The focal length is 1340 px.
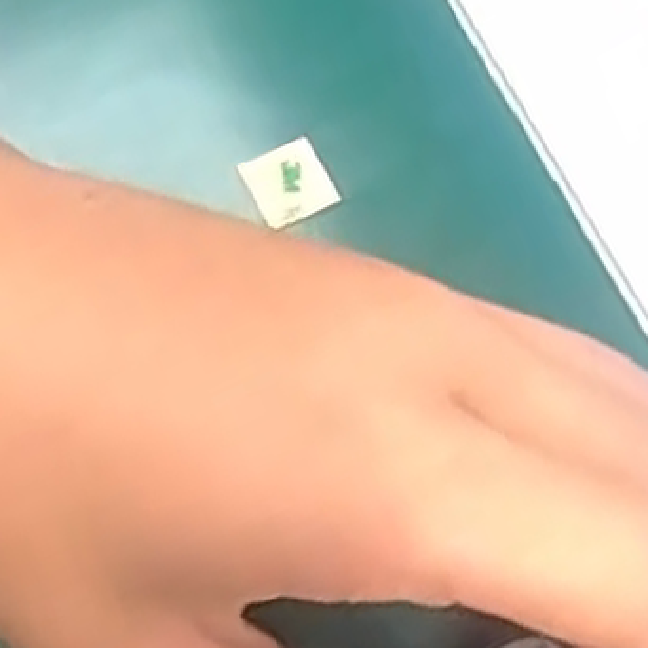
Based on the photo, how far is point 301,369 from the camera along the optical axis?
7.05 inches

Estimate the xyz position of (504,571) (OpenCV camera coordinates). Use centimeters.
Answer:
(2.2, 3.1, 17.2)

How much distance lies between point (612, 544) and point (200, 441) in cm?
5.4

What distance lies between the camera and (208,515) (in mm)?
175

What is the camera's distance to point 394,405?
0.175 meters

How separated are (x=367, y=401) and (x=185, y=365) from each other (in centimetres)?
2.5

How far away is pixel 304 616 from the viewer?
24.5 centimetres

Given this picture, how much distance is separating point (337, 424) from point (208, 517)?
0.068ft

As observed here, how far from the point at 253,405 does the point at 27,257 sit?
4.2 cm

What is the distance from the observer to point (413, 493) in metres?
0.170

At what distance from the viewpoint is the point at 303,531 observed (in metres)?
0.174

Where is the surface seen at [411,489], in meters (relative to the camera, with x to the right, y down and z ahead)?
(0.011, 0.020, 0.170)

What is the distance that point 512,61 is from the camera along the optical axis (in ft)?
3.604

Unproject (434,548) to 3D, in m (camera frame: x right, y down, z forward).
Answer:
(0.014, 0.028, 0.172)

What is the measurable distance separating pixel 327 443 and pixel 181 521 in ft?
0.072

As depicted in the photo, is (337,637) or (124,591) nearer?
(124,591)

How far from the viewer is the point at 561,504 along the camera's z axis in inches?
6.90

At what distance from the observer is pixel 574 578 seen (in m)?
0.173

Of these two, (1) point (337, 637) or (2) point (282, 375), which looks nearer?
(2) point (282, 375)

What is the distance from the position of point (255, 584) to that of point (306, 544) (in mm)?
12
